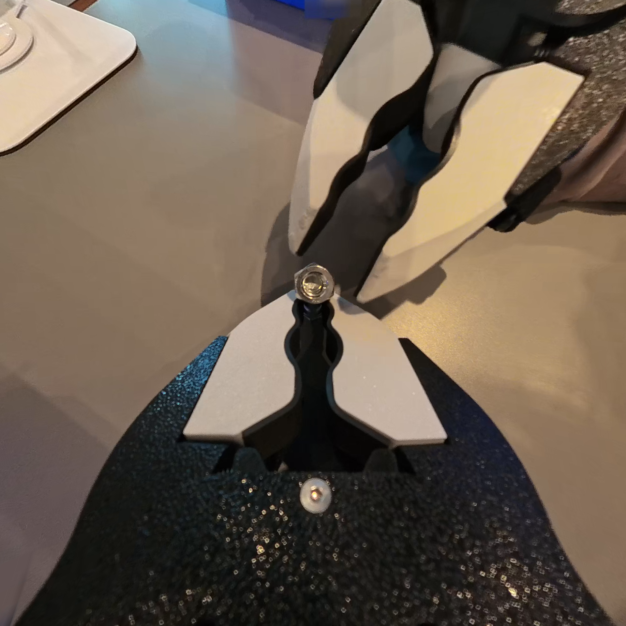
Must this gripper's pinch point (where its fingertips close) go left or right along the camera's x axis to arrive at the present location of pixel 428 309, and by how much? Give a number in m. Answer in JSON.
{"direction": "right", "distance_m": 0.068}

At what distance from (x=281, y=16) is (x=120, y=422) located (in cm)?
36.6

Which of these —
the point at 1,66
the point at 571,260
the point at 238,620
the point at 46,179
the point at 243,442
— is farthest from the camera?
the point at 1,66

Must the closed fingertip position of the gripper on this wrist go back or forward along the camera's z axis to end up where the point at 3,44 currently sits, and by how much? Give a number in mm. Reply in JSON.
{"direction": "forward", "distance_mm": 76}

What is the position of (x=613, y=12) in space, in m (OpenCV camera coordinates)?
(0.085, -0.085, 0.075)

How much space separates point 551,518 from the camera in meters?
0.120

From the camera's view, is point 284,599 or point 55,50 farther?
point 55,50

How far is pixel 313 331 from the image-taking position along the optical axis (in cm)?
15.0

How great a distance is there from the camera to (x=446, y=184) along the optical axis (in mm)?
86

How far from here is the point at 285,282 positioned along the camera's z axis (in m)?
0.161

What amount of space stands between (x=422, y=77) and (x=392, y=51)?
1.4cm

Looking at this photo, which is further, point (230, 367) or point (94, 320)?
point (94, 320)

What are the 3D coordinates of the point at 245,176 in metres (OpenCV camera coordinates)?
(-0.048, -0.098, 0.188)

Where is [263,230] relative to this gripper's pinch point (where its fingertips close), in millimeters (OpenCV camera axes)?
(-33, -45, 29)

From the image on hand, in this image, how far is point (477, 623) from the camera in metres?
0.037

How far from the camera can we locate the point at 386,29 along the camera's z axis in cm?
9.0

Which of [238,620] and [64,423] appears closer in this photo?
[238,620]

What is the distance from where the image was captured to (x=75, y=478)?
0.414 feet

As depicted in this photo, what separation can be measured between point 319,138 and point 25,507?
0.681 ft

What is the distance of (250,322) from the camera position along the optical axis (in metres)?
0.103

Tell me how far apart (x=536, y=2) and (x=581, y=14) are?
0.013m

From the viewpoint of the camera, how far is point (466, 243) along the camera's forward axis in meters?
0.170

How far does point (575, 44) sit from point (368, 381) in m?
0.118

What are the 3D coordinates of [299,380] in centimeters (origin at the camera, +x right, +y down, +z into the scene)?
(-0.4, 2.0, 7.9)

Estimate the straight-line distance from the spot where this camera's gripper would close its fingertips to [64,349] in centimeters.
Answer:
14.3

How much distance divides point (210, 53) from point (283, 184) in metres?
0.164

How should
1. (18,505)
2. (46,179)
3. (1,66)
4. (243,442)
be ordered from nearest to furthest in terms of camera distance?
(243,442) → (18,505) → (46,179) → (1,66)
